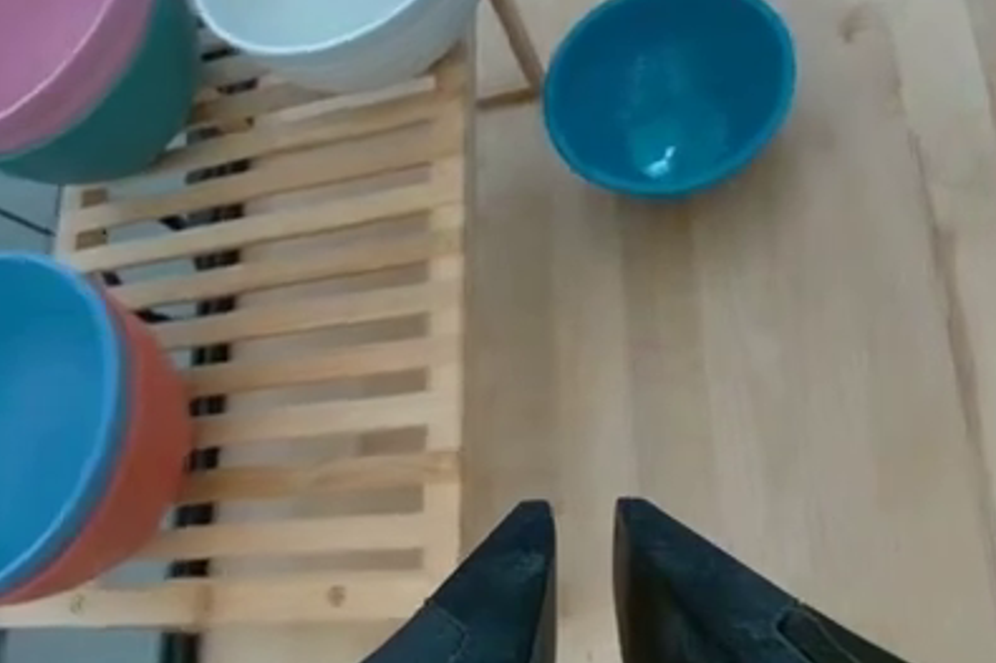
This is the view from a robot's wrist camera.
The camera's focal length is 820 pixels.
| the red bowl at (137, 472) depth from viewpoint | 33.0 centimeters |
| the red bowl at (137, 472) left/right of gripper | Left |
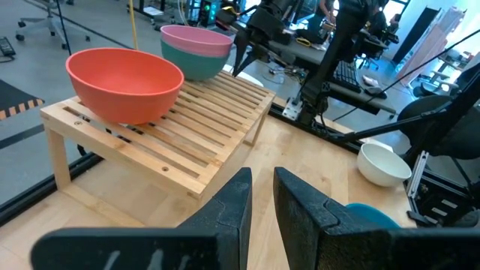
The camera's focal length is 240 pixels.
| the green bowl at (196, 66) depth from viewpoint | 48.4 centimeters |
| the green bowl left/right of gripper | Left |
